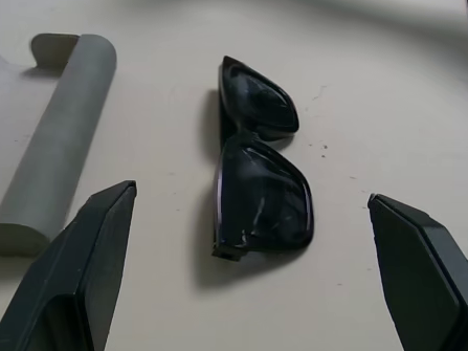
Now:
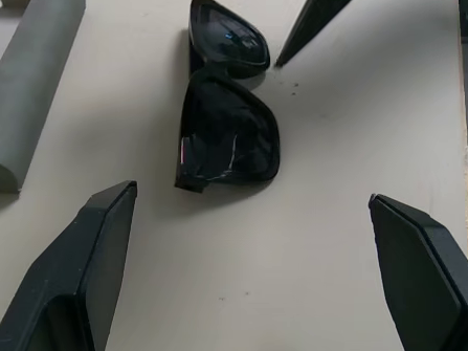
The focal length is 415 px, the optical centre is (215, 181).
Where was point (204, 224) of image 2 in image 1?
[240, 294]
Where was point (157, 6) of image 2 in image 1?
[186, 67]
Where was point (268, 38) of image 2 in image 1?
[295, 99]
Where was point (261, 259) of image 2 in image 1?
[300, 332]
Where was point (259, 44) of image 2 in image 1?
[287, 106]
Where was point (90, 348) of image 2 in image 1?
on the gripper
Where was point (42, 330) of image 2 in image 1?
on the gripper
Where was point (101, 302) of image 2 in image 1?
on the gripper
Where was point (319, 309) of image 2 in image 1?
out of view
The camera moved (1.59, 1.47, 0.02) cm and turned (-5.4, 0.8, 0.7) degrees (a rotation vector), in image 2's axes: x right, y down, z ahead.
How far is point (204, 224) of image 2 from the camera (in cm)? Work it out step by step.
In image 1: (240, 294)
Lens distortion: small
With the camera's turn undone = (240, 294) rotated by (5.4, -0.8, -0.7) degrees = (235, 253)
Shift in x = 235 - 204 = 31 px
Pixels from centre = 235 - 215 = 20 px
Depth = (focal length * move right - pixels from centre * move ahead) / shift = (415 * 1.59 - 20 * 0.02) / 31 = (659.85 - 0.4) / 31 = 659.45 / 31 = 21.3 cm
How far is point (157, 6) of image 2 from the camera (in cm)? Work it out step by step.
In image 1: (186, 67)
Lens distortion: small
With the camera's turn undone = (186, 67) rotated by (5.4, -0.8, -0.7) degrees = (177, 24)
Shift in x = 177 - 157 = 20 px
Pixels from centre = 177 - 215 = -38 px
Depth = (focal length * move right - pixels from centre * move ahead) / shift = (415 * 1.59 - (-38) * 0.02) / 20 = (659.85 - (-0.76)) / 20 = 660.61 / 20 = 33.0 cm
